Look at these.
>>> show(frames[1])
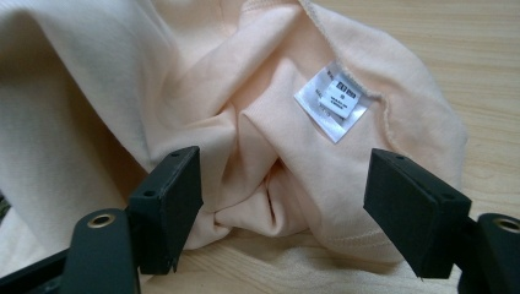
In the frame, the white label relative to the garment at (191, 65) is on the right.
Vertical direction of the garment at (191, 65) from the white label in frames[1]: up
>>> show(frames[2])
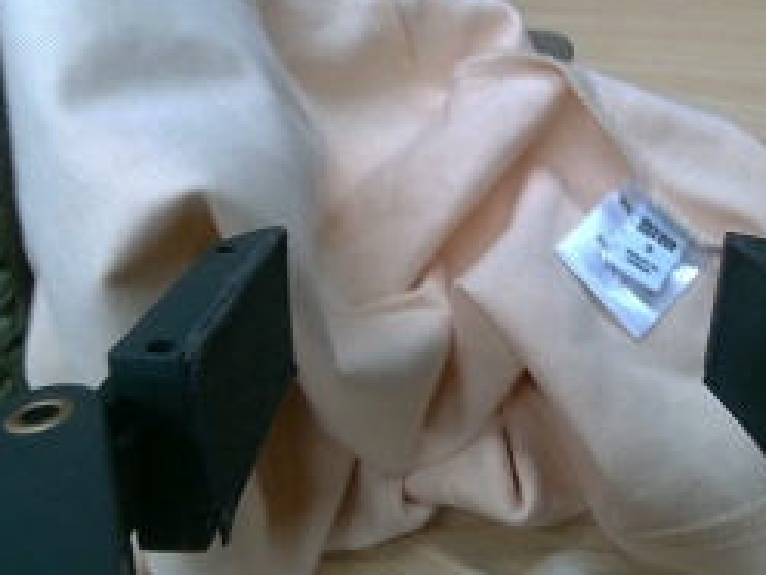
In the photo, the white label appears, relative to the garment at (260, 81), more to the right.
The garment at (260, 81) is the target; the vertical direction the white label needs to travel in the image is up.
